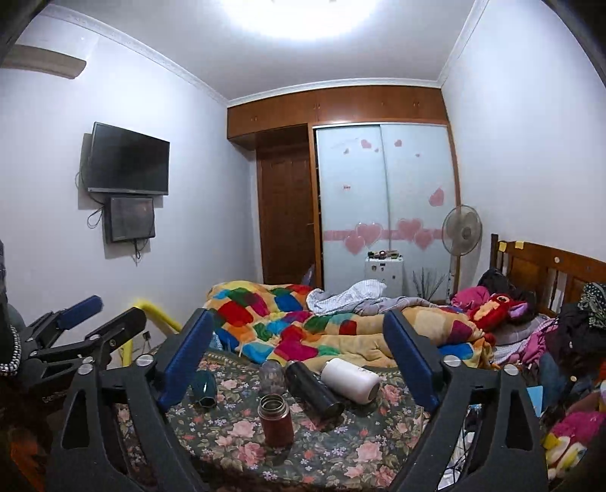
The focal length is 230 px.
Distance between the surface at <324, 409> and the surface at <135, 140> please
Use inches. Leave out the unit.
69.5
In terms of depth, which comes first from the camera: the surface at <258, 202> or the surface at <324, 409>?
surface at <324, 409>
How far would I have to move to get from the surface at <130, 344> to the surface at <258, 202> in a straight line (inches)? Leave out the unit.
97.7
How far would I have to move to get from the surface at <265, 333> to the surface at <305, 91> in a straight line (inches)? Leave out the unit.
97.6
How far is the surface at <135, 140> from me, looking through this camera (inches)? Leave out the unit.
46.9
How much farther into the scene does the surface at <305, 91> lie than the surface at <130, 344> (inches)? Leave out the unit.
41.3
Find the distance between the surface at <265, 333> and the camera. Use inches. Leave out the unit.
41.1
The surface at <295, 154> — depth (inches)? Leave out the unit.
117.1
